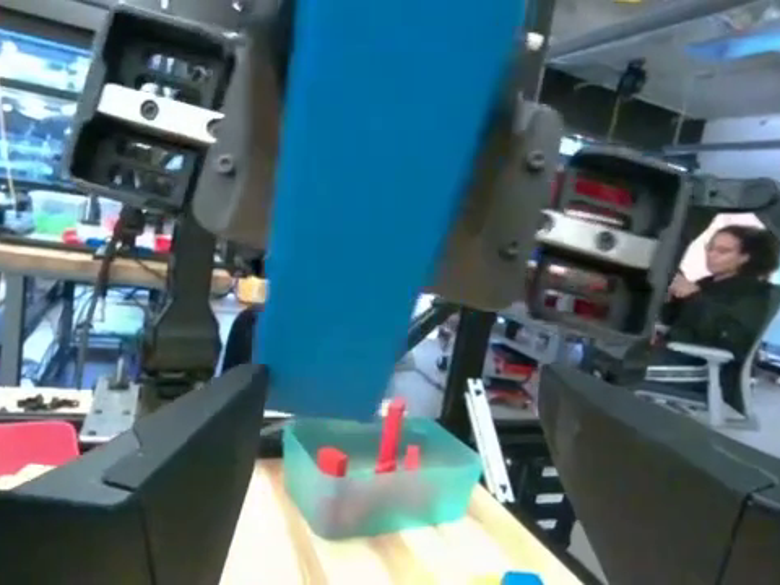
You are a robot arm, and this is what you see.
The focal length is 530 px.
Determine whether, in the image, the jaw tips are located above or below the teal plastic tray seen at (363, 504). Above.
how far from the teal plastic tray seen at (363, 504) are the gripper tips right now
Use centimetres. 40.6 centimetres.
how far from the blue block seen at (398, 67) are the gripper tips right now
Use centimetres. 6.2 centimetres.
